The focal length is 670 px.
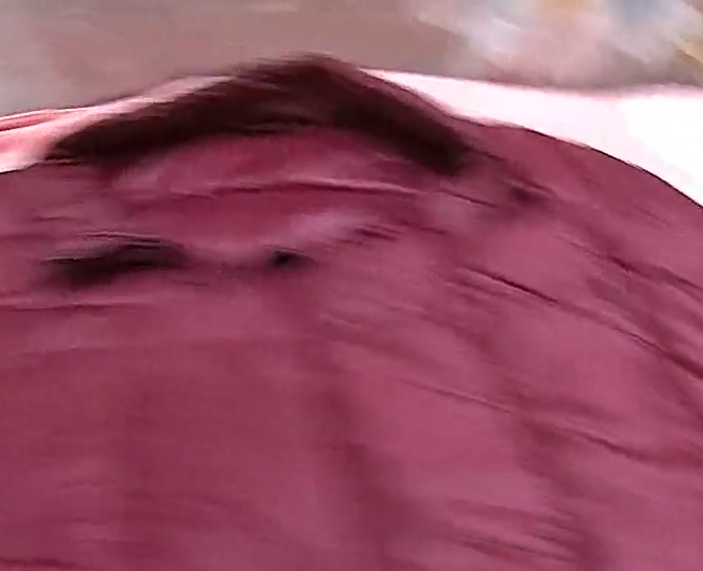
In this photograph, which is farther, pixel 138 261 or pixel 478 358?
pixel 138 261

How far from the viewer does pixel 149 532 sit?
15.5cm

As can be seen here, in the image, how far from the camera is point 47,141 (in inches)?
12.92

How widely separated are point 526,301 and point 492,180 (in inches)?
2.75

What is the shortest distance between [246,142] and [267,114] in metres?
0.019

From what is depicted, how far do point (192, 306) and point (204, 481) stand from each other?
0.299ft

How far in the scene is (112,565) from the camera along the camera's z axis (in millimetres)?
146

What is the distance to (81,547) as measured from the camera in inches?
5.97

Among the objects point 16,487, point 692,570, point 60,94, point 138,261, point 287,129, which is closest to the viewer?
point 692,570

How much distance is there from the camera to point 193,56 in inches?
17.96

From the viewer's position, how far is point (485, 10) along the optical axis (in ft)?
1.400

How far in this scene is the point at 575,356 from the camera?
19.7 cm

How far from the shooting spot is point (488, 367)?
198mm

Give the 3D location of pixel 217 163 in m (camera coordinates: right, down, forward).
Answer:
(-0.067, -0.065, 0.337)

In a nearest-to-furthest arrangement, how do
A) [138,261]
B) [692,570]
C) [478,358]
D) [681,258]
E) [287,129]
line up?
[692,570] < [478,358] < [681,258] < [138,261] < [287,129]

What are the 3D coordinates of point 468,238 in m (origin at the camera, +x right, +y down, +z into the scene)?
(0.044, -0.019, 0.251)

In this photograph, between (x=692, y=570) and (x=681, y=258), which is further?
(x=681, y=258)

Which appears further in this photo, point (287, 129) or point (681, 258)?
point (287, 129)

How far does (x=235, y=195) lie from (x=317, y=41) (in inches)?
7.45

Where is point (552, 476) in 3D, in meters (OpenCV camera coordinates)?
(0.051, 0.045, 0.157)

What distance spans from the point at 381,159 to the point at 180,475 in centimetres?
19.4

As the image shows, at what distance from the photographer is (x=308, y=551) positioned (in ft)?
0.472

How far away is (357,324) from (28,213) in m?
0.196
